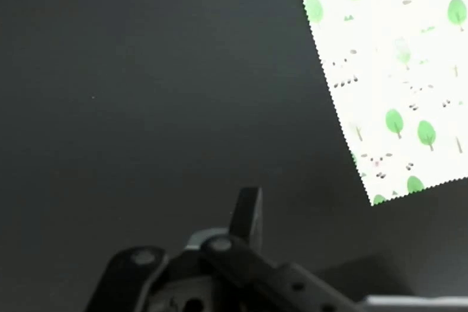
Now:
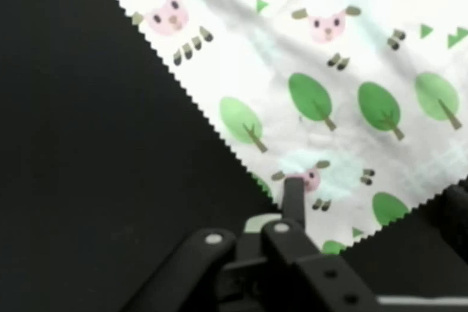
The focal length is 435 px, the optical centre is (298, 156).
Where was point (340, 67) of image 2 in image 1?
[414, 109]
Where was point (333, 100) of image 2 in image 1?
[404, 125]
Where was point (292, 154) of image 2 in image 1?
[375, 146]
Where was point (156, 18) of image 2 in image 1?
[332, 63]
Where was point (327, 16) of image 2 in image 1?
[416, 85]
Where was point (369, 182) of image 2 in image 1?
[409, 169]
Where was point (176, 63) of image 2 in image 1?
[333, 87]
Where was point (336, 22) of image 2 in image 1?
[420, 89]
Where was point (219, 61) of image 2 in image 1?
[357, 96]
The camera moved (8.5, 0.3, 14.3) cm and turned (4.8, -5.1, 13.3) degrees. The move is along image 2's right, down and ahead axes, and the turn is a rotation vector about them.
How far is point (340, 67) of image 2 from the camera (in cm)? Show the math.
In image 1: (414, 109)
Lens distortion: small
Without the rotation = (414, 109) rotated by (-4.8, 5.1, -13.3) degrees = (445, 114)
Shift in x = 445 − 340 = 105 px
Pixels from centre = 445 − 298 = 147 px
Depth = (focal length × move right − pixels from centre × move ahead) / shift = (435 × 8.5 − 147 × 14.3) / 105 = (3697.5 − 2102.1) / 105 = 1595.4 / 105 = 15.2 cm
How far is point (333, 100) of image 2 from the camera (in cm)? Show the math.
In image 1: (404, 125)
Lens distortion: small
Without the rotation = (404, 125) rotated by (-4.8, 5.1, -13.3) degrees = (439, 132)
Shift in x = 439 − 333 = 106 px
Pixels from centre = 439 − 298 = 141 px
Depth = (focal length × move right − pixels from centre × move ahead) / shift = (435 × 8.5 − 141 × 14.3) / 106 = (3697.5 − 2016.3) / 106 = 1681.2 / 106 = 15.9 cm
